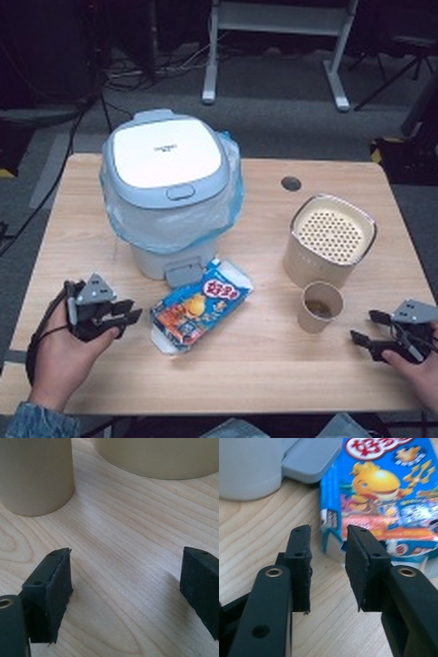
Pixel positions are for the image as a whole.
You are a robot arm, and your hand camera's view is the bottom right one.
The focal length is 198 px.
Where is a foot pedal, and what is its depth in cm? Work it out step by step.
Pixel: (313, 461)
Endpoints: (282, 460), (333, 460)
Span in the image = 333 − 282 = 51 px
True span ≈ 4.7 cm
Depth = focal length × true span ÷ span in the image = 198 × 4.7 ÷ 51 = 18.2 cm
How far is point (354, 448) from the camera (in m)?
0.207
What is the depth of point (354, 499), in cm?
16.9
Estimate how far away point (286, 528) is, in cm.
17.7
